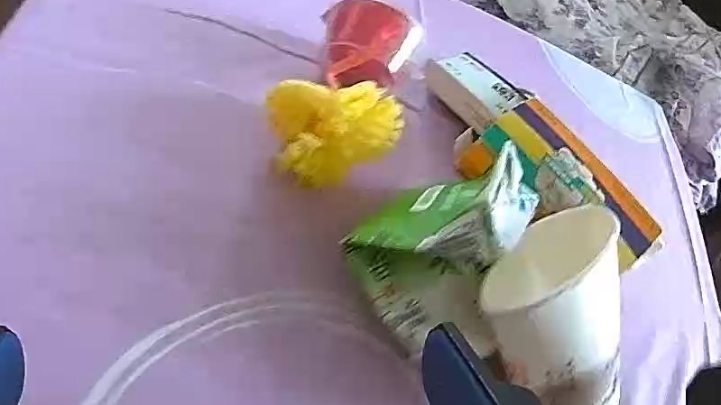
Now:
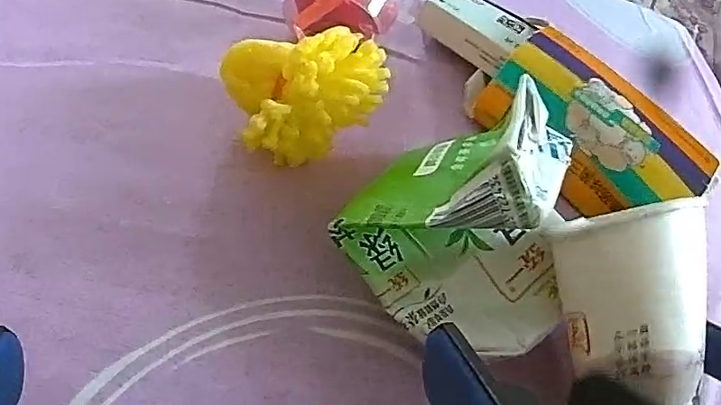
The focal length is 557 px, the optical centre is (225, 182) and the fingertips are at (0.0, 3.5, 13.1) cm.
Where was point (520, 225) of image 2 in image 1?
[488, 260]
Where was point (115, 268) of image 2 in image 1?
[159, 254]
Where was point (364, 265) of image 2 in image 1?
[363, 275]
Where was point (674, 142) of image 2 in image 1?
[623, 209]
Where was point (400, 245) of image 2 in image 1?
[393, 263]
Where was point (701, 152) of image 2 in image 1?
[647, 220]
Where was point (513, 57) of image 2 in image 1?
[499, 122]
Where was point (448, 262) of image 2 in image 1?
[428, 280]
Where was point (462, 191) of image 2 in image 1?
[447, 227]
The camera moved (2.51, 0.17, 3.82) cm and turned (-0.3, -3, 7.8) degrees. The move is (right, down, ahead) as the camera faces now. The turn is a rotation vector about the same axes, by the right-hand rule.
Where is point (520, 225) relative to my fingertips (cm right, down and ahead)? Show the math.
Match in image 1: (488, 260)
Lens distortion: too large to triangulate
Depth ≈ 13.3 cm
Right of the camera ≈ 7.9 cm
Down from the camera ≈ 1.2 cm
Offset = (right, down, depth) - fingertips = (7.9, 1.2, 13.3) - (0.0, 3.5, 13.1) = (7.9, -2.3, 0.2) cm
Between the fingers? no
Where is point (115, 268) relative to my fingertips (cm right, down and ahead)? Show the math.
Match in image 1: (159, 254)
Lens distortion: small
Corrected for the turn = (159, 254) rotated by (0.3, 3, -7.8) degrees = (198, 257)
Shift in x = 198 - 115 = 83 px
Pixels from centre = 198 - 225 = -27 px
Depth = (focal length · move right - pixels from centre · move ahead) / shift = (557 · 2.51 - (-27) · 3.82) / 83 = (1398.07 - (-103.14)) / 83 = 1501.21 / 83 = 18.1 cm
Right of the camera ≈ -3.7 cm
Down from the camera ≈ 2.9 cm
Offset = (right, down, depth) - fingertips = (-3.7, 2.9, 18.1) - (0.0, 3.5, 13.1) = (-3.7, -0.6, 5.0) cm
Between the fingers? no
